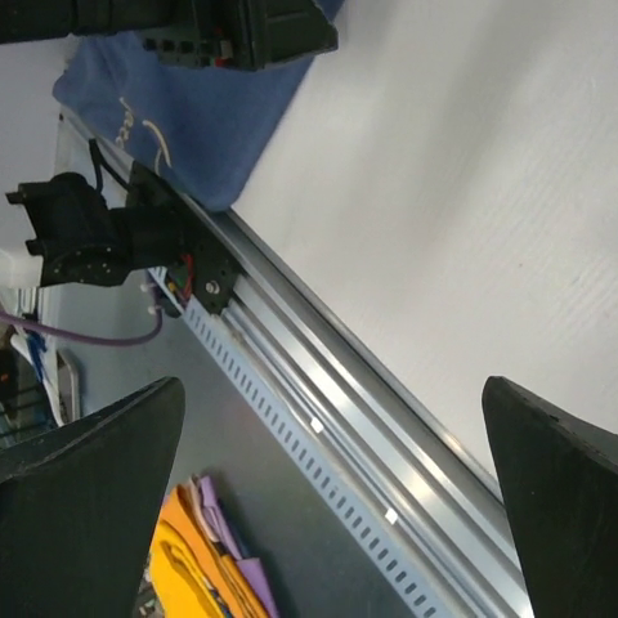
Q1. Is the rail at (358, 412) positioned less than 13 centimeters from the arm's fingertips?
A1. nope

